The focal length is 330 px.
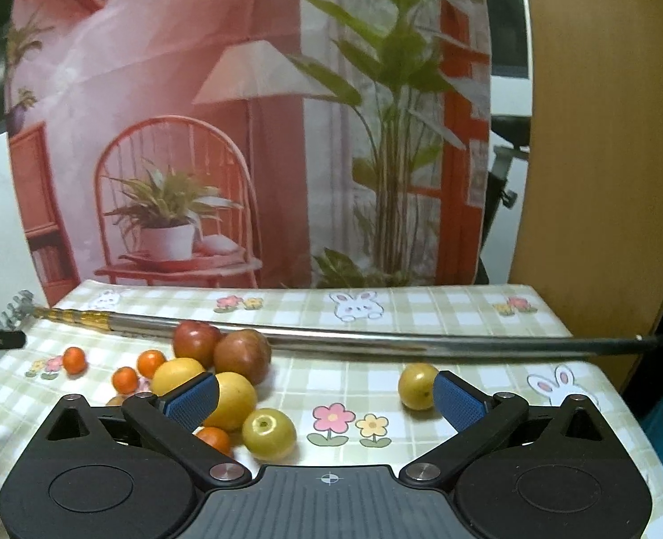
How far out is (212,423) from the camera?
0.267 meters

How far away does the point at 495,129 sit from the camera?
2.620 feet

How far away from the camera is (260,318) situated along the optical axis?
0.471 m

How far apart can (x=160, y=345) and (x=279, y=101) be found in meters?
0.490

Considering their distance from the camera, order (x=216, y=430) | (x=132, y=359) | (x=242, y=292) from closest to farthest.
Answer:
(x=216, y=430)
(x=132, y=359)
(x=242, y=292)

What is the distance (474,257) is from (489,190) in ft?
0.968

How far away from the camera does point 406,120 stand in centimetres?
60.9

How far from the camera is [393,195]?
67.6 centimetres

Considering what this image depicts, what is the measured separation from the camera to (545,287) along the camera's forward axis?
20.03 inches

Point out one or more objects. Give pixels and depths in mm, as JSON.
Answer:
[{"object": "small green-yellow fruit", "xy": [416, 385], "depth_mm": 295}]

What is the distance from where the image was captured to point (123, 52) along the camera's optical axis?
0.512 meters

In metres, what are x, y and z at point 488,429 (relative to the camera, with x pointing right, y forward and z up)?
(0.038, 0.068, -0.038)

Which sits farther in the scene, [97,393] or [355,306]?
[355,306]

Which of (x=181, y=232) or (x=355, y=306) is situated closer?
(x=355, y=306)

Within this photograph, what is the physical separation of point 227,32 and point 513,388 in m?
0.759

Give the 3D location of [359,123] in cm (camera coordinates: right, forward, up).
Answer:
(5.5, 61.5, 28.9)

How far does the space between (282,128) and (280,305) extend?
0.355 metres

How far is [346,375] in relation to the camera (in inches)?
14.15
